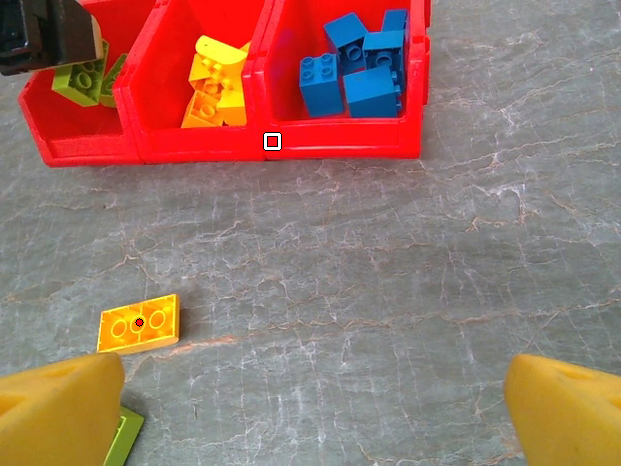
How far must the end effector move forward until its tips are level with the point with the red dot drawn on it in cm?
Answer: 15.2 centimetres.
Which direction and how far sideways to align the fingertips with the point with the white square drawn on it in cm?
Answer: Left: 3.3 centimetres.
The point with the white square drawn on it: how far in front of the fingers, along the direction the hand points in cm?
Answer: 22.7 centimetres.
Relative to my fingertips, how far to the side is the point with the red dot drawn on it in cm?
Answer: Left: 13.0 centimetres.
